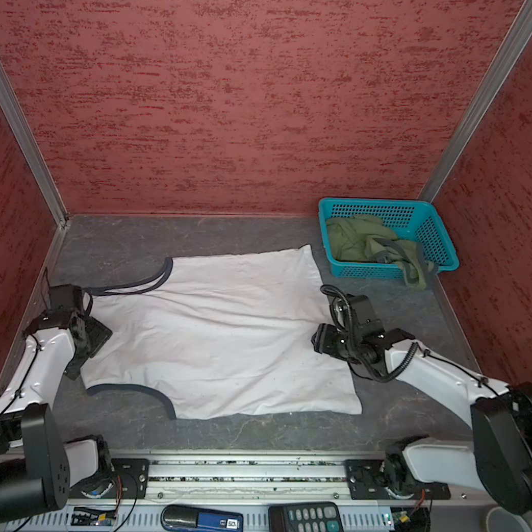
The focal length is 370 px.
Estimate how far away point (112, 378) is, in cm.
87.8
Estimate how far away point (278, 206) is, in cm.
124.3
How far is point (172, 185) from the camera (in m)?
1.179
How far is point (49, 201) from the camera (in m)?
1.198
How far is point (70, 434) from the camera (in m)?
0.814
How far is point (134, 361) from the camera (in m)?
0.895
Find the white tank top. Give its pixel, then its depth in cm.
(229, 335), 96.2 cm
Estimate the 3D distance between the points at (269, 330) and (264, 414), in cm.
21.1
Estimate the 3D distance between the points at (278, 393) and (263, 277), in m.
0.339
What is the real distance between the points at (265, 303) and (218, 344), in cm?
18.0
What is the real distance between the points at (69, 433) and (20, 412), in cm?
44.1
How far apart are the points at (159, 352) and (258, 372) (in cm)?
24.8
